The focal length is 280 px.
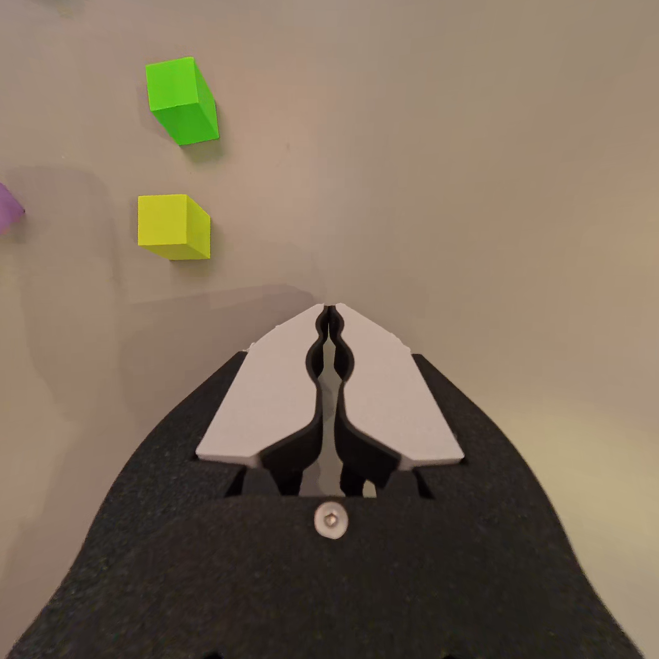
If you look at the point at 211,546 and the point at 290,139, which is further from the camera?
the point at 290,139

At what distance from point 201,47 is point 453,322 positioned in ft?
0.74

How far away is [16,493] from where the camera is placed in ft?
0.52

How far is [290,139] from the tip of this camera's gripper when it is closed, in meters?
0.11

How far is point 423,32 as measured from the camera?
16.5cm

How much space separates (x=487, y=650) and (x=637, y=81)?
0.27 m

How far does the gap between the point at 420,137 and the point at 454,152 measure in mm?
22

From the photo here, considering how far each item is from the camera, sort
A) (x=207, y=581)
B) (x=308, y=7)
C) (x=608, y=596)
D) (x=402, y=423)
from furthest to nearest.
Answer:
(x=308, y=7)
(x=608, y=596)
(x=402, y=423)
(x=207, y=581)

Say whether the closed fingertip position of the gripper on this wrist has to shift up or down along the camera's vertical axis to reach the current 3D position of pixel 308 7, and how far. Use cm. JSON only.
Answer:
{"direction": "up", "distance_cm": 18.6}

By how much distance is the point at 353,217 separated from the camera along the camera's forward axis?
6.34 inches

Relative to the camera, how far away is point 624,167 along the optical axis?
0.511 feet

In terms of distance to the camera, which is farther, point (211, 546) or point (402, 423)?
point (402, 423)

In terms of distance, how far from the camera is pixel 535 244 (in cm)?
15.6

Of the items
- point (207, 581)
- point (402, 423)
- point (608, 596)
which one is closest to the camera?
point (207, 581)

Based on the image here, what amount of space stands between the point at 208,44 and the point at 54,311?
0.612 feet

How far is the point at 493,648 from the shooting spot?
0.121 feet

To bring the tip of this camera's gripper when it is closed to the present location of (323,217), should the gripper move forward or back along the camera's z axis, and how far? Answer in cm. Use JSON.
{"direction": "forward", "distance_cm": 1.9}

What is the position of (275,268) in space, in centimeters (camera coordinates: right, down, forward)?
(-3.2, -3.5, 16.1)

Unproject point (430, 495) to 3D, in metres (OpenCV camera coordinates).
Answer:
(0.021, 0.034, 0.057)

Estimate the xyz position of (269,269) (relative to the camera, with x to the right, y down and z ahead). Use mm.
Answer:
(-35, -35, 161)

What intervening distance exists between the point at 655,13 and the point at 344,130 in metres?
0.19

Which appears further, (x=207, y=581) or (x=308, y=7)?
(x=308, y=7)

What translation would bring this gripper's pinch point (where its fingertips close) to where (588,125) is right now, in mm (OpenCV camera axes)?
(147, -106, 15)

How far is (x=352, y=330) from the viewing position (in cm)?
10.5

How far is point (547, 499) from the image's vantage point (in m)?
0.06

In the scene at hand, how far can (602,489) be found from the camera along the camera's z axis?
0.482ft

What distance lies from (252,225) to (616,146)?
0.21 metres
